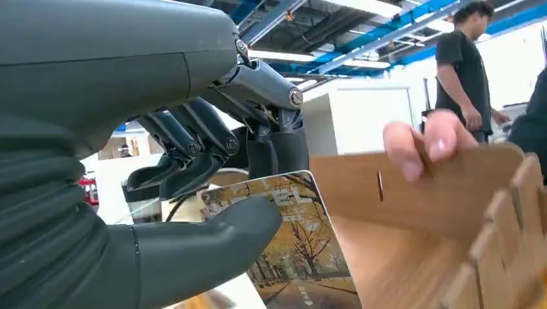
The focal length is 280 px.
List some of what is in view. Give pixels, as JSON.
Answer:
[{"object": "card", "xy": [293, 251]}]

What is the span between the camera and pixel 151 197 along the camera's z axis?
0.665 metres
